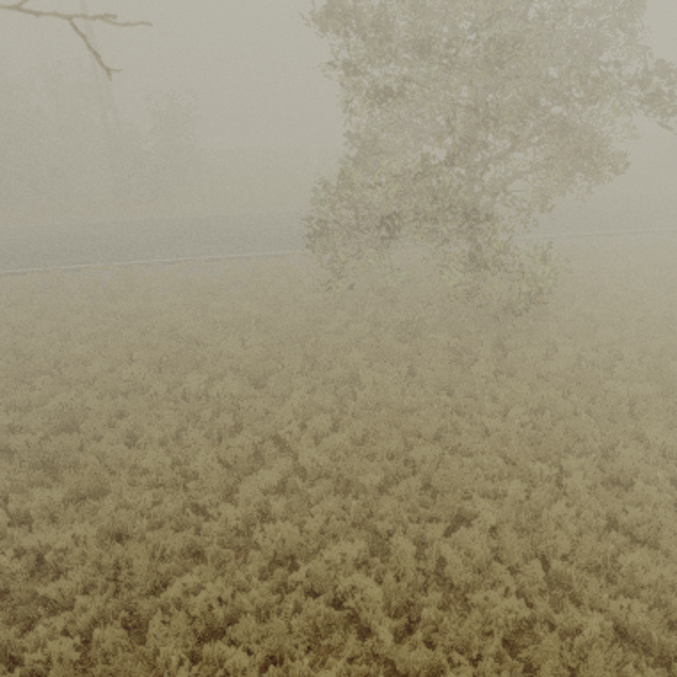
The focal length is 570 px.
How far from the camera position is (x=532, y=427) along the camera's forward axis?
11979 mm

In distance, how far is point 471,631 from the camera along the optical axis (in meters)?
7.41

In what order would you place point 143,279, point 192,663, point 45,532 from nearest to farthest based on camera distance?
point 192,663 < point 45,532 < point 143,279

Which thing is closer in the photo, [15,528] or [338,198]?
[15,528]

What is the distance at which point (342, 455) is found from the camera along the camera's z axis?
36.5 ft

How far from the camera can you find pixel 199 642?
8249 millimetres

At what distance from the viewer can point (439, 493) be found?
34.0 feet

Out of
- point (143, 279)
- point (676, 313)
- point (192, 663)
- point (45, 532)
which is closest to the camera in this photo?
point (192, 663)

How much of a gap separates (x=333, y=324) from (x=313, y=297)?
1.92 m

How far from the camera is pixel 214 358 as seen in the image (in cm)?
1524

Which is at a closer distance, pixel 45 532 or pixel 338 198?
pixel 45 532

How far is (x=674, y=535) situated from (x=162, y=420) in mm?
10063

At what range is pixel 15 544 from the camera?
9.98m

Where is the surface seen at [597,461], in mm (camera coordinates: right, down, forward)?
(4987, 2354, 10410)

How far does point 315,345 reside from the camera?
15823mm

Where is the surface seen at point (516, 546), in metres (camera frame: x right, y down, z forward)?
(2.70, 3.13, 8.39)

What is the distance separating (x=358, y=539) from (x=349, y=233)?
31.7ft

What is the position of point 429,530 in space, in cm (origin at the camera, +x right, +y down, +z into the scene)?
(154, 317, 938)

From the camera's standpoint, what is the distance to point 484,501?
969 centimetres

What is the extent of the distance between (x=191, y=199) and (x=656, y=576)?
30.5 meters

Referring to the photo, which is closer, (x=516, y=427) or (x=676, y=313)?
(x=516, y=427)

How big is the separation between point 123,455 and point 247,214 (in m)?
19.7
